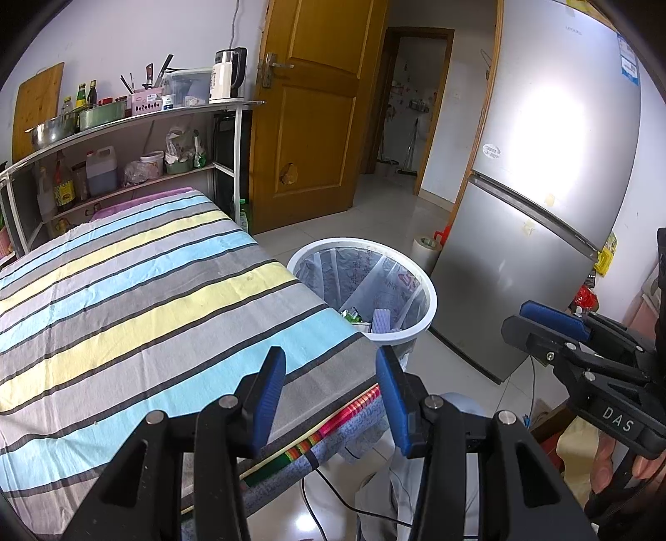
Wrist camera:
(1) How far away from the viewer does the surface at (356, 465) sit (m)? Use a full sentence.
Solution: From the lens, the surface at (356, 465) is about 0.552 m away.
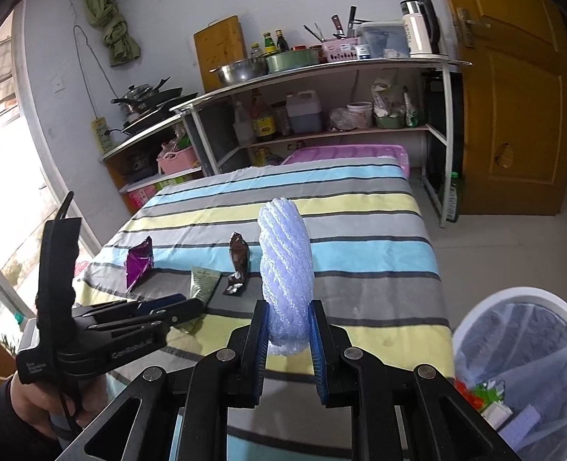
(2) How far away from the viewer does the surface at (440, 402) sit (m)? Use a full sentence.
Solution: From the lens, the surface at (440, 402) is about 0.046 m away.
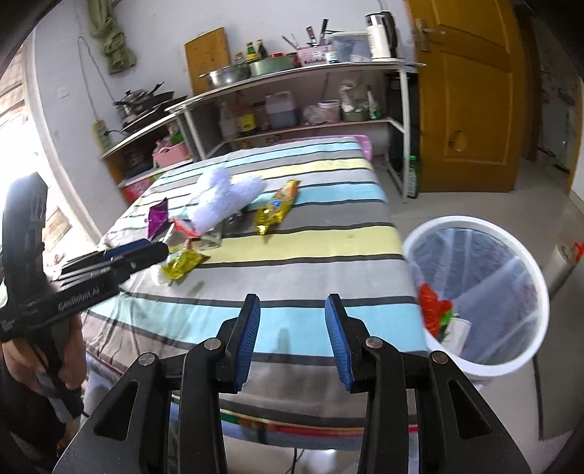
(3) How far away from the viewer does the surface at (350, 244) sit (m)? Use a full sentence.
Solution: From the lens, the surface at (350, 244) is about 0.229 m away.
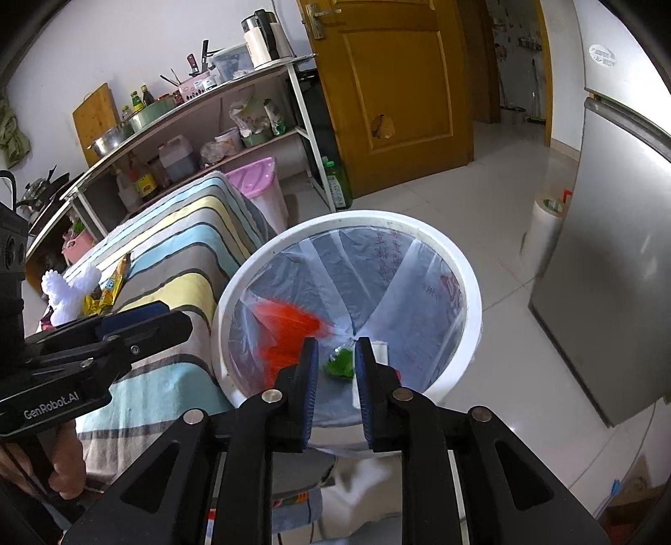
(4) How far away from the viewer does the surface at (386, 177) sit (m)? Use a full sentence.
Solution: From the lens, the surface at (386, 177) is about 1.188 m away.
